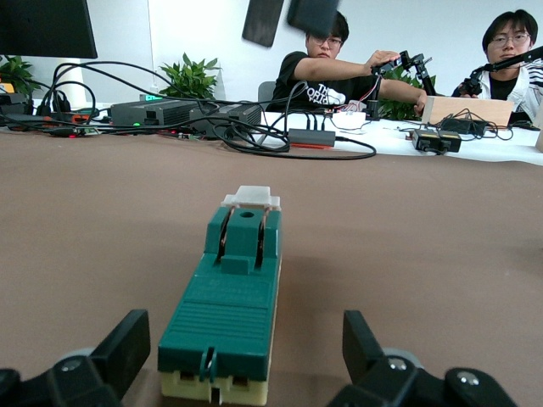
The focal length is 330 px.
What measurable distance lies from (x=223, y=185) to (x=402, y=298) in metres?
0.257

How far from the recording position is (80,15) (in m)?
0.707

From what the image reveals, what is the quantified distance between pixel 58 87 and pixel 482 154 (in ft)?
3.256

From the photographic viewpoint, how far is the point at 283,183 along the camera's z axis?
16.54 inches

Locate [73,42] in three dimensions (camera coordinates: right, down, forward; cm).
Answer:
(-45.1, -37.0, 73.2)

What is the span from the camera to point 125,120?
0.712 m

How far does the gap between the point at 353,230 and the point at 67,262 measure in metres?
0.232

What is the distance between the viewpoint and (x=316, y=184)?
1.399ft

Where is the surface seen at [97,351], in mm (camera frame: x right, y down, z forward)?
(-63, 51, 115)

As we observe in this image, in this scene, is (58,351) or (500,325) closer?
(58,351)

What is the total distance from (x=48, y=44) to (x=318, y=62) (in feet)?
3.532

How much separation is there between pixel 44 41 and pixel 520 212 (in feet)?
3.138

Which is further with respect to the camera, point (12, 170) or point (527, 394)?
point (12, 170)

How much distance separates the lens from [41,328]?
0.567 ft

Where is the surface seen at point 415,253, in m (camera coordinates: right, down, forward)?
(0.115, 0.038, 0.267)

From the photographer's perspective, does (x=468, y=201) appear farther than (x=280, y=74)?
No

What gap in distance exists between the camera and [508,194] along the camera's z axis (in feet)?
1.376

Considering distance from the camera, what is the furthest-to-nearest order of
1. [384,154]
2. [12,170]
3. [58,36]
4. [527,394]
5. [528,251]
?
[58,36] > [384,154] > [12,170] > [528,251] > [527,394]

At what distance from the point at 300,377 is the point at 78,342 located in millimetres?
113

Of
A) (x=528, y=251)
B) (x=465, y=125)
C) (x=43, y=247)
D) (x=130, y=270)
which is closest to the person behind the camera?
(x=130, y=270)

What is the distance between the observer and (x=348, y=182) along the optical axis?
0.436 m

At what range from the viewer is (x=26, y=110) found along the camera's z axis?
0.798m

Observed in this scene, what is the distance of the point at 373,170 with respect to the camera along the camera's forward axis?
0.502m
